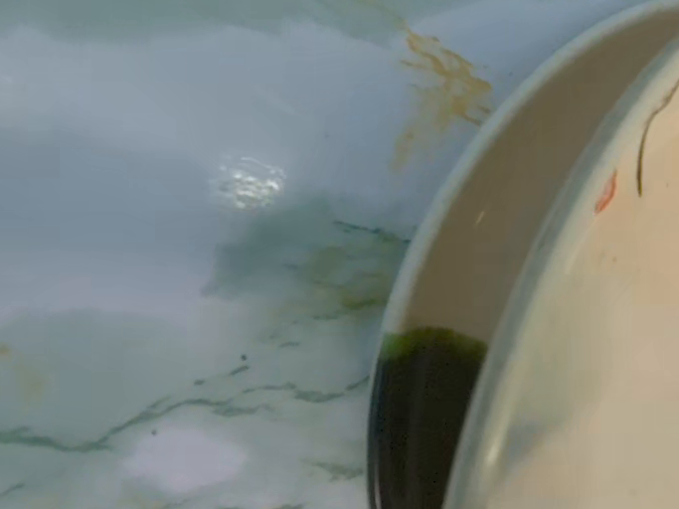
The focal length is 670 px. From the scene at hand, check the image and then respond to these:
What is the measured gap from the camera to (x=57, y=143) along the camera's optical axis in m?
0.113

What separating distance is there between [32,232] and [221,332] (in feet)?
0.101

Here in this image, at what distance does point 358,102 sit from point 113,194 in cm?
4.0

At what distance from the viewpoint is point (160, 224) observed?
11.9 centimetres

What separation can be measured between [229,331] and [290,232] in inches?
0.74

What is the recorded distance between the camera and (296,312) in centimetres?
12.8

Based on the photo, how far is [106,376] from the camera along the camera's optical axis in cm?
12.4

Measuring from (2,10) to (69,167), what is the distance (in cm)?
2.2

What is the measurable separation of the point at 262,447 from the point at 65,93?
64 millimetres

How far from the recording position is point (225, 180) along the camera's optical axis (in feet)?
0.392

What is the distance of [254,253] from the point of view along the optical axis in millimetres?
123

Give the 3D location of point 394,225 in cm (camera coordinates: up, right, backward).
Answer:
(0.5, 1.1, -12.8)

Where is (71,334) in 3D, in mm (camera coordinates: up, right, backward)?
(-11, -38, -121)

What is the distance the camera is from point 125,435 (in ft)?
0.415

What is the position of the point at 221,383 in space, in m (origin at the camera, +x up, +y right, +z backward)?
(-0.020, -0.018, -0.128)

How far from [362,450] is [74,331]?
54 millimetres

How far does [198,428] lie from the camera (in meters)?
0.129

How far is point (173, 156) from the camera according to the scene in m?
0.117
